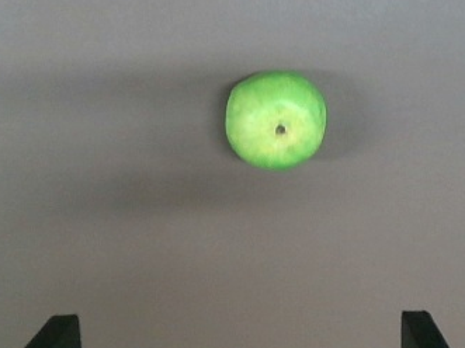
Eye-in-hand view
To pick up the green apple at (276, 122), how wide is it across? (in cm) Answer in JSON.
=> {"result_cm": 7.4}
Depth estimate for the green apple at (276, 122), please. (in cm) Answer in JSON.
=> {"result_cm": 39.6}
